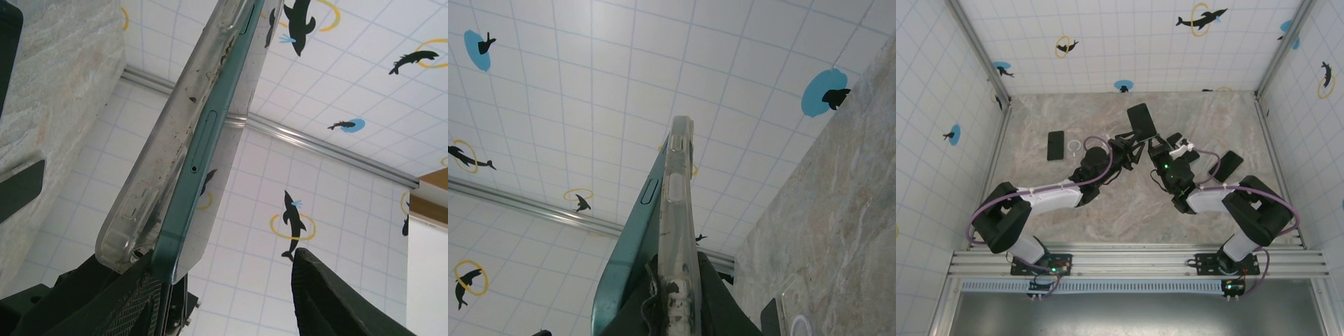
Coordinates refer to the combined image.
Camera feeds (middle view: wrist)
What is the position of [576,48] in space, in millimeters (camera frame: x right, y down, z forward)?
(-181, -220, 500)

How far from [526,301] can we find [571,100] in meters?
0.506

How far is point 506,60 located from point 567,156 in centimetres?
25.1

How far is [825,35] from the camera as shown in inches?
16.04

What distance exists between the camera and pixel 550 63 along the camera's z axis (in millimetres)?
531

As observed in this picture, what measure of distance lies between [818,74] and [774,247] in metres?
0.337

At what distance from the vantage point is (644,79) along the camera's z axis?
1.691 feet

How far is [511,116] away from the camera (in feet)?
2.099

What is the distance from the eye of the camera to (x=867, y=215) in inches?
12.70

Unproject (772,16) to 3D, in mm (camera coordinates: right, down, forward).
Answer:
(146, -226, 406)

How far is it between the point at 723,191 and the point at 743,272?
0.213m

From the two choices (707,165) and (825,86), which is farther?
(707,165)

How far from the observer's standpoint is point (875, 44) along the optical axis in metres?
0.403

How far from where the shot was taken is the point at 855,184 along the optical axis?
358mm

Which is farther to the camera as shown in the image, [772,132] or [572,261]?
[572,261]

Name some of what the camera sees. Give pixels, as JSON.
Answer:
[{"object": "clear phone case", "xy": [678, 203]}, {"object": "teal phone", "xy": [631, 240]}]

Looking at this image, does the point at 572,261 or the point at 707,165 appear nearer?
the point at 707,165

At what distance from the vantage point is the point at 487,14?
0.491 metres
